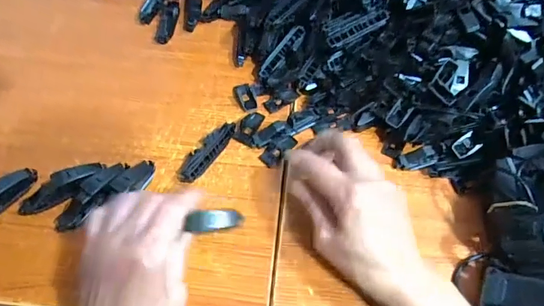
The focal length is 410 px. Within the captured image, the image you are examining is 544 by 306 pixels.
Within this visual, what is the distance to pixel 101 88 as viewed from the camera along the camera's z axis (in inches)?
19.15

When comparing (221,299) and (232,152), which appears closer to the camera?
(221,299)

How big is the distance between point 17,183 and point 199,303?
21.4cm

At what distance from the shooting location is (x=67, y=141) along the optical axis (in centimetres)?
43.4

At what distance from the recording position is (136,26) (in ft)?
1.794

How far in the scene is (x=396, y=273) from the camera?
0.994ft

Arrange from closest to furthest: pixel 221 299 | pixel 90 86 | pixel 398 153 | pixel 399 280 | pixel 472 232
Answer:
pixel 399 280
pixel 221 299
pixel 472 232
pixel 398 153
pixel 90 86

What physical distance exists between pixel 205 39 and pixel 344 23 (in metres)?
0.178

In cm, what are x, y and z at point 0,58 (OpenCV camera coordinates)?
(-32.8, -11.4, 49.6)

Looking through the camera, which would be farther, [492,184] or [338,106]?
[338,106]

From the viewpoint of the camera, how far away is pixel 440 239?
1.237 feet

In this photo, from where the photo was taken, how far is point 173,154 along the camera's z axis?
42.5 cm

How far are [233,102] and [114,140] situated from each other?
5.32 inches

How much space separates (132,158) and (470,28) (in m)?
0.375

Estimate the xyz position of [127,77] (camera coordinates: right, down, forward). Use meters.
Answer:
(-0.175, -0.091, 0.498)

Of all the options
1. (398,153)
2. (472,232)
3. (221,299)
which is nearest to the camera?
(221,299)

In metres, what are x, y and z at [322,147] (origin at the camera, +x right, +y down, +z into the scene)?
(0.045, -0.005, 0.368)

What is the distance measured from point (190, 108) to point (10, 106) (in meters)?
0.200

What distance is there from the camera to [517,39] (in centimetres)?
41.1

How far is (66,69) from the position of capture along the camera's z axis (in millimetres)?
502

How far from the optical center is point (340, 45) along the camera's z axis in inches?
18.18

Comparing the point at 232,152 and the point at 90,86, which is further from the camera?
the point at 90,86

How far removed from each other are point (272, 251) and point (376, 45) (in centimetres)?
25.2
